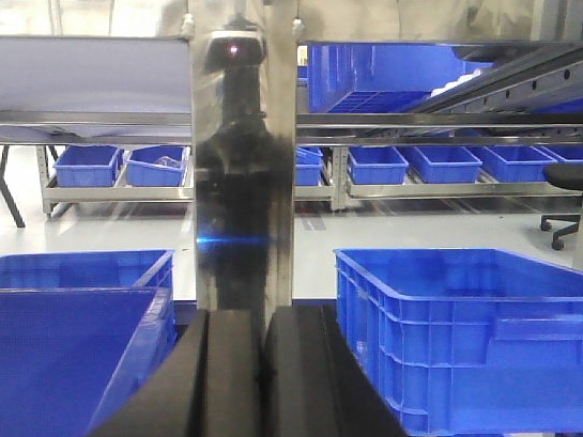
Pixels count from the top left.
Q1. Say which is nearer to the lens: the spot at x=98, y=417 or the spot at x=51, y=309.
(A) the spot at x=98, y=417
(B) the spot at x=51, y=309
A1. (A) the spot at x=98, y=417

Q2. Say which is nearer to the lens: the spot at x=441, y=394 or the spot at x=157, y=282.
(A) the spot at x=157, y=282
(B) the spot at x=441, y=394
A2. (B) the spot at x=441, y=394

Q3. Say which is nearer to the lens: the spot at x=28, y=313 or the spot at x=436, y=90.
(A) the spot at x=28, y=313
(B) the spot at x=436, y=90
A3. (A) the spot at x=28, y=313

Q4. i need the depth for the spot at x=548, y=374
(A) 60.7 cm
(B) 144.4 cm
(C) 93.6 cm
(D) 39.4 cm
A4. (A) 60.7 cm

